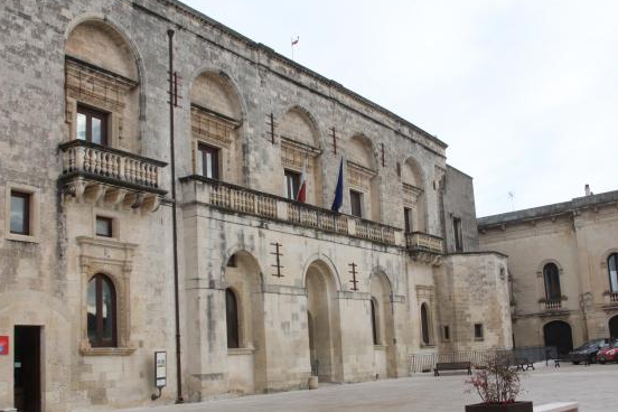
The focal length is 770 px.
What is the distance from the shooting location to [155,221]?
21.2 meters

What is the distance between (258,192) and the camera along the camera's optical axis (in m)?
24.4

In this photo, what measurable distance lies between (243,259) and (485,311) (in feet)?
52.6

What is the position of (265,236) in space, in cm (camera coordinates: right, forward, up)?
(-138, 2455, -99)

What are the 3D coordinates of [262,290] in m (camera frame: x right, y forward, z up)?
(-1.46, 24.13, -2.66)

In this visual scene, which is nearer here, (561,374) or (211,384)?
(211,384)

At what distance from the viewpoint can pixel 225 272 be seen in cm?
2336

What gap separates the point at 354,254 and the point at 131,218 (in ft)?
36.4

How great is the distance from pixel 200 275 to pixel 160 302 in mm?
1454

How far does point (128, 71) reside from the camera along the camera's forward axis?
2164 cm

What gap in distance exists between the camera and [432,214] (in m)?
37.7

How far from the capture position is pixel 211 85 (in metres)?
24.8

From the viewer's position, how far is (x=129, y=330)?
1968 centimetres

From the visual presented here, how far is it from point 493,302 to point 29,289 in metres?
24.1

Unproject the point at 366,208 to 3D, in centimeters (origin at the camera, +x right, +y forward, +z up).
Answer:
(247, 3286, -12)

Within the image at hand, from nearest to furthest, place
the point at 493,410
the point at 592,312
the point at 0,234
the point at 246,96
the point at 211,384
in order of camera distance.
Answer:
the point at 493,410 < the point at 0,234 < the point at 211,384 < the point at 246,96 < the point at 592,312

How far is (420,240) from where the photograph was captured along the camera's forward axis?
34.3 metres

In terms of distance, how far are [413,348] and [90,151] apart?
18903 mm

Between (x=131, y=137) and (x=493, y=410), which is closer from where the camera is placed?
(x=493, y=410)

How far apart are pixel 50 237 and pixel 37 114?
2965 millimetres

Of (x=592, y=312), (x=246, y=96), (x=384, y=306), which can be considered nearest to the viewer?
(x=246, y=96)

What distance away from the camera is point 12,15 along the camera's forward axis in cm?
1807

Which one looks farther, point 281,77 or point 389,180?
point 389,180
